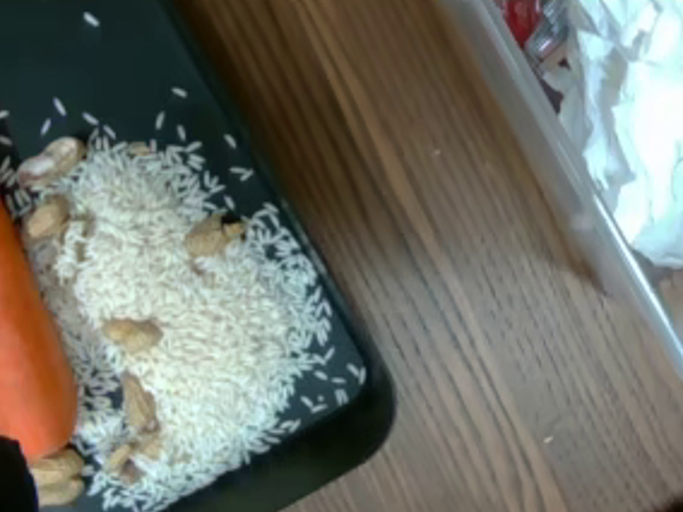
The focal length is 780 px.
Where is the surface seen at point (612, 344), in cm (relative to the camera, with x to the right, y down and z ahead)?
(11.3, 3.7, 32.0)

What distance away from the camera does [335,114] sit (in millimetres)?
309

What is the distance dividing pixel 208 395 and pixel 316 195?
0.089 meters

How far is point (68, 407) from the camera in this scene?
0.304 m

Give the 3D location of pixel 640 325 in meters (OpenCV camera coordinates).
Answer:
(0.125, 0.029, 0.319)

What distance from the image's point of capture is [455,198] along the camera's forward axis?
0.313m

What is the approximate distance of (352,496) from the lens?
328mm

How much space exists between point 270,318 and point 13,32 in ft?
0.483

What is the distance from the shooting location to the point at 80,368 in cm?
31.5

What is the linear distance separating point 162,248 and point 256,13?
0.323 feet

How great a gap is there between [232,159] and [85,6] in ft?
0.265

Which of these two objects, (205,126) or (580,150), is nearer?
(580,150)

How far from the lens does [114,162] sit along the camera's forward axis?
0.307 metres

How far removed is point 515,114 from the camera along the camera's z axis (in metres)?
0.304

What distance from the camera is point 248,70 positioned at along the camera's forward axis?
307 millimetres

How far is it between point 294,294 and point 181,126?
0.079 meters

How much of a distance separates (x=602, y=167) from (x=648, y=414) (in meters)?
0.115

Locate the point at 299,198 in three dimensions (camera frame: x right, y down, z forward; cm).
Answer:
(-1.6, -2.3, 31.3)

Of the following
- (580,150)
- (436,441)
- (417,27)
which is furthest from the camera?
(436,441)

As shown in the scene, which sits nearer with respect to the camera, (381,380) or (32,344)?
(32,344)

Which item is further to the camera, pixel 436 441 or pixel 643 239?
pixel 436 441

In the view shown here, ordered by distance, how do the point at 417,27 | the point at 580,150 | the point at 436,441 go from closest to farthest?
1. the point at 580,150
2. the point at 417,27
3. the point at 436,441

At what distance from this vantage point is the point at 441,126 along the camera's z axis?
12.19 inches
